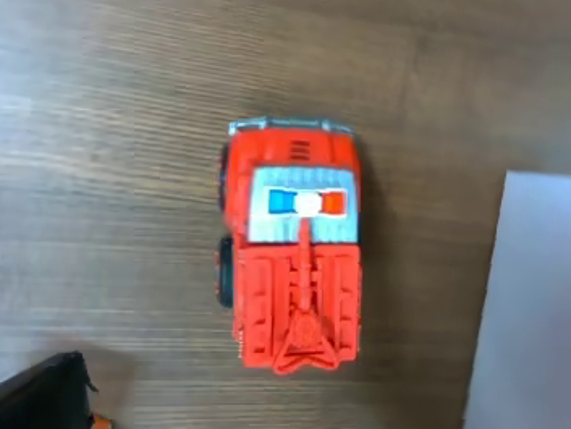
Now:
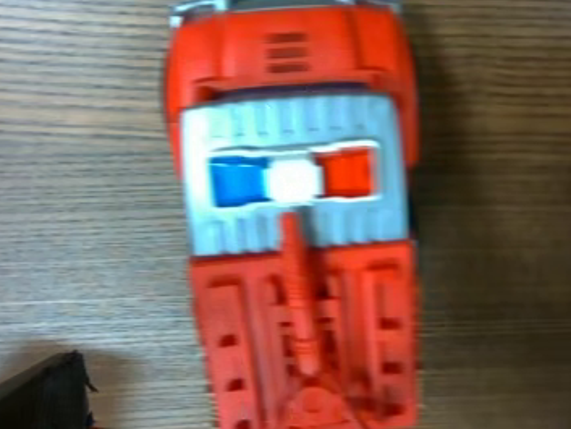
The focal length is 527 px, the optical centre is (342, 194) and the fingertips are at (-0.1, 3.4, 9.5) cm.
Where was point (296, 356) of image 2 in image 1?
[297, 301]
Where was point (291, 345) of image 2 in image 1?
[294, 297]
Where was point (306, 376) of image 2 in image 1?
[302, 310]
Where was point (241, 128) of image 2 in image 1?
[279, 181]
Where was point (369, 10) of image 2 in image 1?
[338, 135]
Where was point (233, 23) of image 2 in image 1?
[271, 134]
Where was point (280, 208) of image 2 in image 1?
[298, 217]
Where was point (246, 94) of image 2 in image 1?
[282, 165]
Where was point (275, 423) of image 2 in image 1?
[279, 345]
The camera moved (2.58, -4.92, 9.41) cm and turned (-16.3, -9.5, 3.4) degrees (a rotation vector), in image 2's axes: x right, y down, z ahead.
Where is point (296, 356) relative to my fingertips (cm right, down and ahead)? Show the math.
Match in image 1: (297, 301)
Lens distortion: small
Without the rotation = (297, 301) rotated by (16.3, 9.5, -3.4) degrees = (387, 149)
Shift in y = 149 - 356 = -207 px
Pixels from centre = 149 - 194 = -45 px
Depth = (focal length * move down - pixels from centre * move ahead) / shift = (527 * (-4.92) - (-45) * 9.41) / (-207) = (-2592.84 - (-423.45)) / (-207) = -2169.39 / (-207) = 10.5 cm
Right of the camera = (x - centre x) * depth / focal length = (296 - 342) * 10.5 / 527 = -0.9 cm
Down from the camera = (y - centre y) * depth / focal length = (356 - 194) * 10.5 / 527 = 3.2 cm
From the fingertips = (right, down, depth) - fingertips = (-0.9, 3.2, 10.5) - (-0.1, 3.4, 9.5) = (-0.8, -0.2, 1.0) cm
Between the fingers? maybe
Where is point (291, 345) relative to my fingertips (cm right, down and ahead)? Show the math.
Match in image 1: (294, 297)
Lens distortion: small
Without the rotation = (294, 297) rotated by (16.3, 9.5, -3.4) degrees = (384, 145)
Shift in y = 145 - 345 = -200 px
Pixels from centre = 145 - 194 = -49 px
Depth = (focal length * move down - pixels from centre * move ahead) / shift = (527 * (-4.92) - (-49) * 9.41) / (-200) = (-2592.84 - (-461.09)) / (-200) = -2131.75 / (-200) = 10.7 cm
Right of the camera = (x - centre x) * depth / focal length = (291 - 342) * 10.7 / 527 = -1.0 cm
Down from the camera = (y - centre y) * depth / focal length = (345 - 194) * 10.7 / 527 = 3.1 cm
From the fingertips = (right, down, depth) - fingertips = (-1.0, 3.1, 10.7) - (-0.1, 3.4, 9.5) = (-0.9, -0.3, 1.2) cm
Between the fingers? maybe
